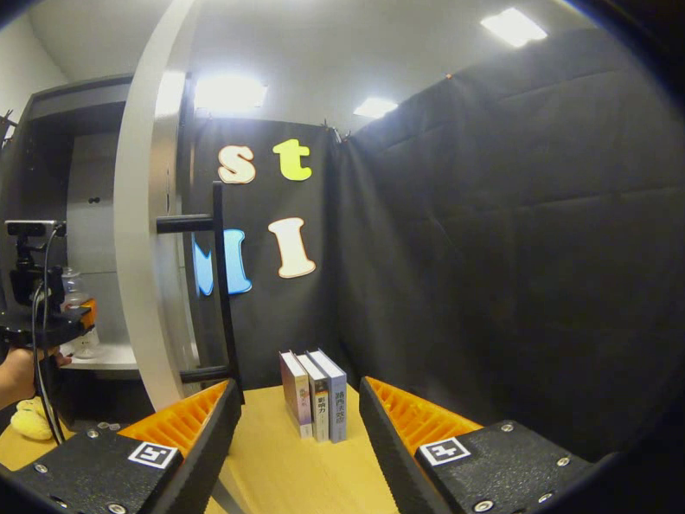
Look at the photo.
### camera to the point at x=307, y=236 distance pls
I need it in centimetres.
approx. 120.3 centimetres

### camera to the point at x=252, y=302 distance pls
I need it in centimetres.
approx. 102.8 centimetres

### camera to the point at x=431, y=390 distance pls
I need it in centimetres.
approx. 86.7 centimetres

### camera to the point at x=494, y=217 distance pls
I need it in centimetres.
approx. 73.8 centimetres

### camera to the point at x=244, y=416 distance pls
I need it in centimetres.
approx. 59.6 centimetres

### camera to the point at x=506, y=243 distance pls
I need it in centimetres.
approx. 71.0 centimetres

